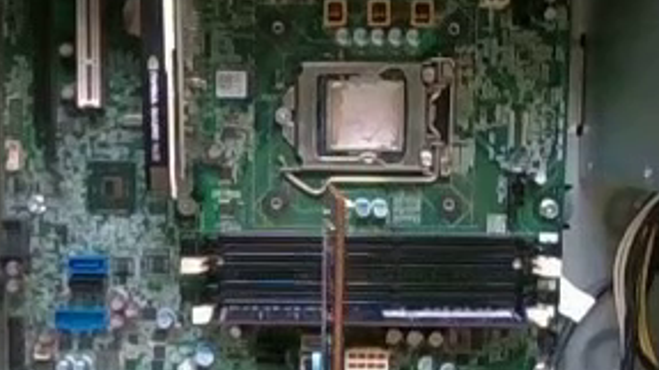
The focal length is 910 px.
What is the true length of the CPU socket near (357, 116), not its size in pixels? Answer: 7.3 cm
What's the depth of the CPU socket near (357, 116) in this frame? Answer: 38.6 cm
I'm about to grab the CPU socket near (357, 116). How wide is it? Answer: 4.7 cm
